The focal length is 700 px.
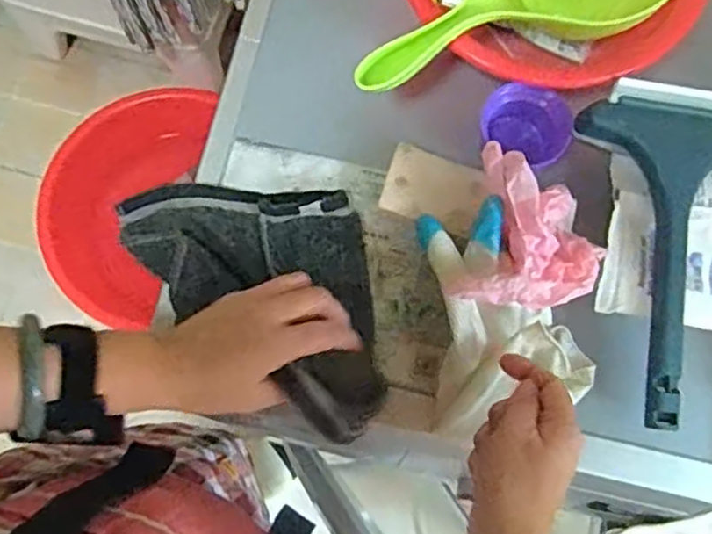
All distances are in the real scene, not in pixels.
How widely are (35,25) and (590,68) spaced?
122.8 cm

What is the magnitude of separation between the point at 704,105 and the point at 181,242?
1.326 ft

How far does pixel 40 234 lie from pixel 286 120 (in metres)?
0.974

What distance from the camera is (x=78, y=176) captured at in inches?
53.86

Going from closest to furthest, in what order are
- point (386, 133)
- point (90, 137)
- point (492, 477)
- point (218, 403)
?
point (492, 477), point (218, 403), point (386, 133), point (90, 137)

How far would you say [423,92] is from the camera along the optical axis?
60.0 centimetres

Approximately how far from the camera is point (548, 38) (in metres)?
0.590

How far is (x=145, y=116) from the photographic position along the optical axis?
4.406ft

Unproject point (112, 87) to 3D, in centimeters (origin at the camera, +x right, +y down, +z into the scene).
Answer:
(-51.3, -37.8, 152.8)

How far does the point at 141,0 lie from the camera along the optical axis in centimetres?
110.2

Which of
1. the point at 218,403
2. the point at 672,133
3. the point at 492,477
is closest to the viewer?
the point at 492,477

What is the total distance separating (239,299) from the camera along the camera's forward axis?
486 mm

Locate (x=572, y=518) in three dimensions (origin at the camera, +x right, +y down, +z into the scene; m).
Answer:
(0.412, 0.477, 1.298)

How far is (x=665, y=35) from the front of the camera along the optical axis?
20.33 inches

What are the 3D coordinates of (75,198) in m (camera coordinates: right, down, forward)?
(-0.536, -0.130, 1.378)

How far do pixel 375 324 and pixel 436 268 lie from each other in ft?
0.231

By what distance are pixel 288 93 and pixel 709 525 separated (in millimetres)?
491

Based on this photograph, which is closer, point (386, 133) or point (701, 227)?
point (701, 227)

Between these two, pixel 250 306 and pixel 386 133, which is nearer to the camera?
pixel 250 306

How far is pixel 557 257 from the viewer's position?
50.9 centimetres

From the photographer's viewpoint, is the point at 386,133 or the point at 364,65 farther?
the point at 386,133

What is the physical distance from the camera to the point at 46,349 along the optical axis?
0.410 metres

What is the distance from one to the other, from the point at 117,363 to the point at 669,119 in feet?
1.379
